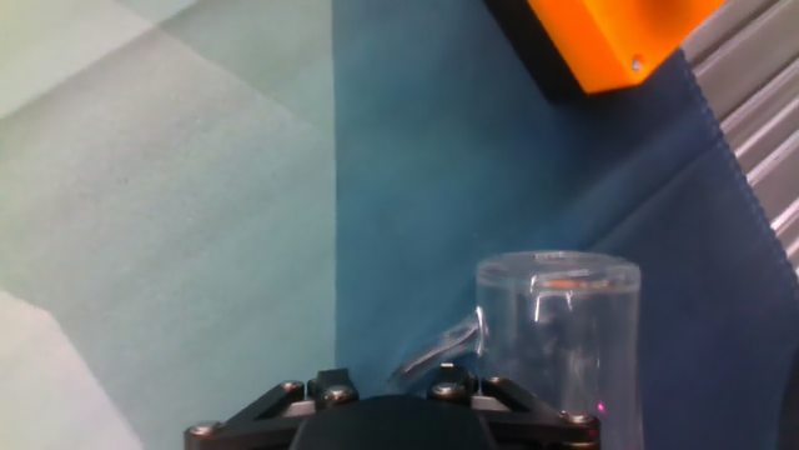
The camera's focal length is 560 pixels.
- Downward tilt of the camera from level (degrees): 71
